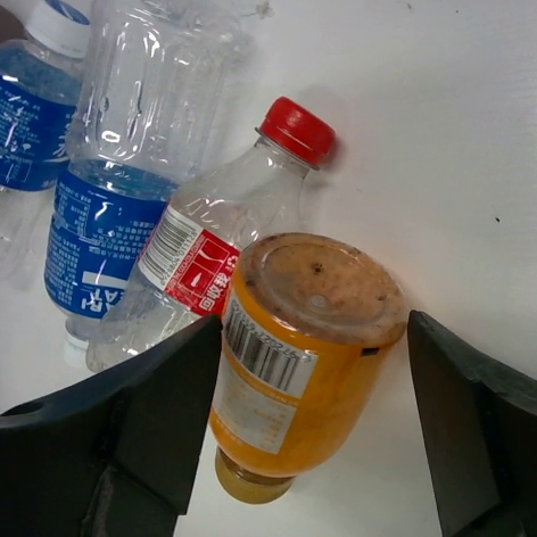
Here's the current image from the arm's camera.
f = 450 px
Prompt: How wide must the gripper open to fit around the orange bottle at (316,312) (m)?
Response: Close to 0.050 m.

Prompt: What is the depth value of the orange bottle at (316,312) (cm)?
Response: The orange bottle at (316,312) sits about 13.9 cm away.

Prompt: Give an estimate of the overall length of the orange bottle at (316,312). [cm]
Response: 10.7 cm end to end.

